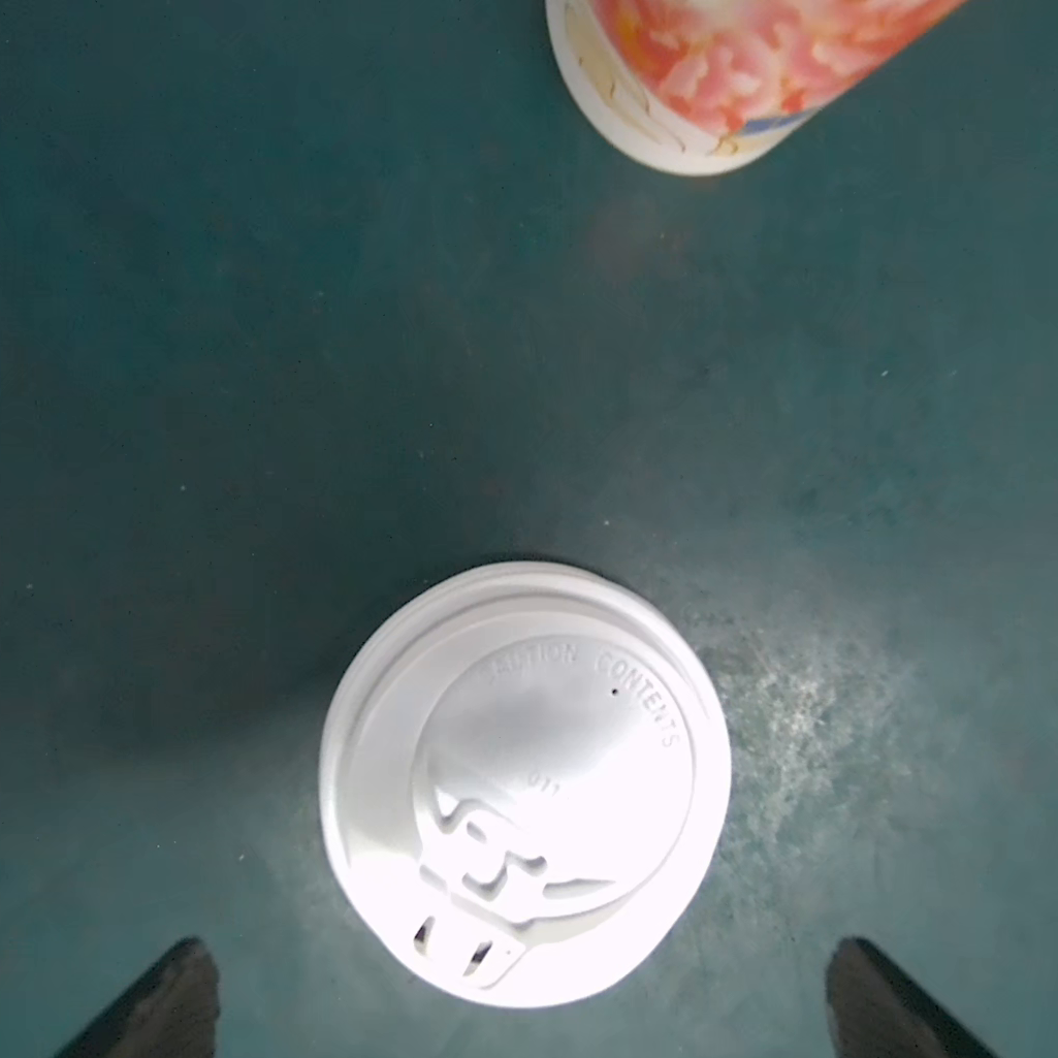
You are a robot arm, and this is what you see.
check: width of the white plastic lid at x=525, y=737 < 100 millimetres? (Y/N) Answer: Y
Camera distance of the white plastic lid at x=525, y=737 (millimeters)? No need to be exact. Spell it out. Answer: one hundred forty-three millimetres
